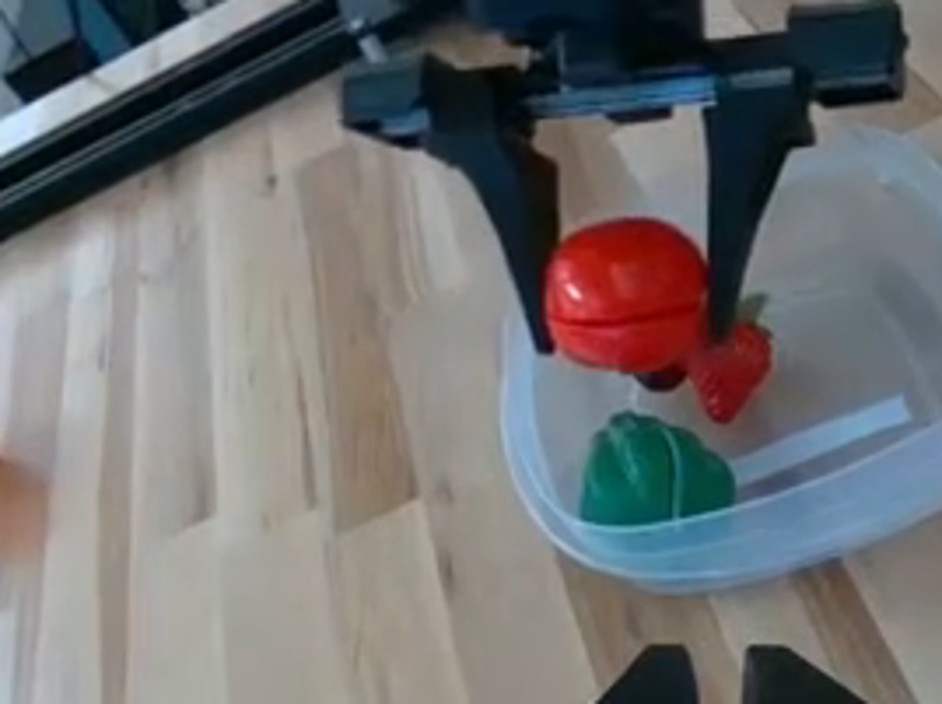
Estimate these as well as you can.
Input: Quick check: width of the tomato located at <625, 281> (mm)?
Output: 47
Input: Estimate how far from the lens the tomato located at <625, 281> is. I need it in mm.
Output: 329
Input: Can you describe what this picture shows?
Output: A black gripper holds a round red toy over a clear plastic container with a strawberry and a green pepper-like toy in it, on a wooden surface.
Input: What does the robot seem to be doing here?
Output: Moving toy food at a plastic container
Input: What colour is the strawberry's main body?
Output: Red
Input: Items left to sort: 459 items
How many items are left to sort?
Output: 459 items
